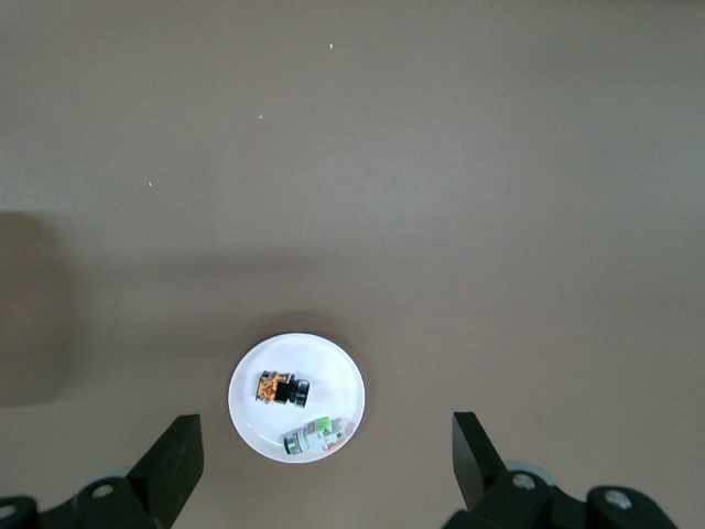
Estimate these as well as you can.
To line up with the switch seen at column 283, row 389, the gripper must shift left.
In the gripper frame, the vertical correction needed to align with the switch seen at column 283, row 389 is 0.147 meters down.
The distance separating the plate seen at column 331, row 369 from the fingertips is 0.432 meters.
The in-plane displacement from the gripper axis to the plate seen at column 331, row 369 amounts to 0.019 meters left and 0.131 meters down.
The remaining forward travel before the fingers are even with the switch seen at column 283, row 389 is 0.382 meters.
